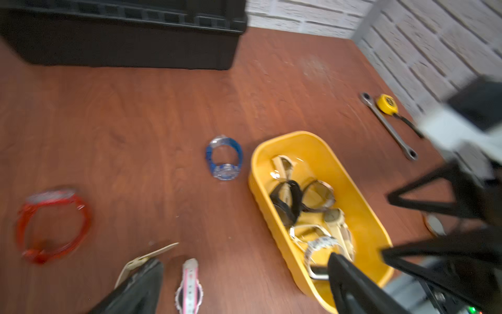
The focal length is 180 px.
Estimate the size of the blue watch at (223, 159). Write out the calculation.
Real size ≈ 7.9 cm
Edges: (217, 178), (230, 138)
Size in the image = √((230 - 217)² + (178 - 138)²) = 42 px
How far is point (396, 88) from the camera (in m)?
0.64
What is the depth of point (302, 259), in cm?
28.1
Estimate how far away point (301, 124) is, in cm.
42.0
